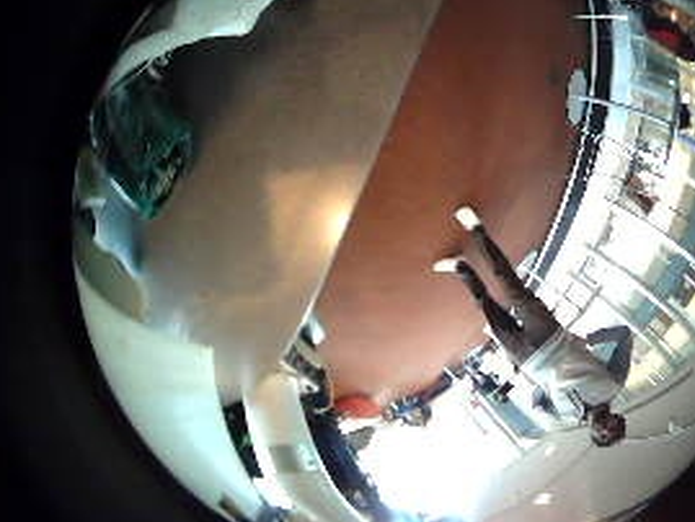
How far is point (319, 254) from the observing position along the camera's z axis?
0.268 feet

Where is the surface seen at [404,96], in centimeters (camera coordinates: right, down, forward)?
(18.8, -69.7, 62.3)

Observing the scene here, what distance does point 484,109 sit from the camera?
652 mm

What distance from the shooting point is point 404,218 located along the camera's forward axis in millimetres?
1027

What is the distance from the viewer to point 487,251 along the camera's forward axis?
944 mm

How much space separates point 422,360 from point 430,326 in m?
1.01

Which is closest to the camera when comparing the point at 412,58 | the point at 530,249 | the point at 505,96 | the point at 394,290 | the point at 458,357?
the point at 412,58

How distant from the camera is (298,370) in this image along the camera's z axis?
1.099ft

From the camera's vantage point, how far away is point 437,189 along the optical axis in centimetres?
94.8

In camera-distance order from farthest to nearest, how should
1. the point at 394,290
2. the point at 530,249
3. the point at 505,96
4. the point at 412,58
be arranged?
the point at 530,249 > the point at 394,290 > the point at 505,96 > the point at 412,58

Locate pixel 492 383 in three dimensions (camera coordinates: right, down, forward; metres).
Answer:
(2.701, 2.816, 3.027)

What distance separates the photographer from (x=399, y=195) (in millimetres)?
930

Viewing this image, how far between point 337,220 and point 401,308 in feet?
5.32

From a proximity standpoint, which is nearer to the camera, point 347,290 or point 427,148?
point 427,148

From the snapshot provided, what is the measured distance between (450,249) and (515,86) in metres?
1.23

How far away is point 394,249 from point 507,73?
1.30m

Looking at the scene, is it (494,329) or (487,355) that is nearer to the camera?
(494,329)

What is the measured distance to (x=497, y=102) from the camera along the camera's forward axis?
24.24 inches

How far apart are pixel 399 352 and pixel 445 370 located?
8.043 feet

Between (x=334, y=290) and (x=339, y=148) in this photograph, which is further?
(x=334, y=290)

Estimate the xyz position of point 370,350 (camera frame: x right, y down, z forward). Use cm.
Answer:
(18.1, 88.2, 189.0)

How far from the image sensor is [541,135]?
2.469 ft

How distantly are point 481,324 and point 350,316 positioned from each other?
251.3 centimetres
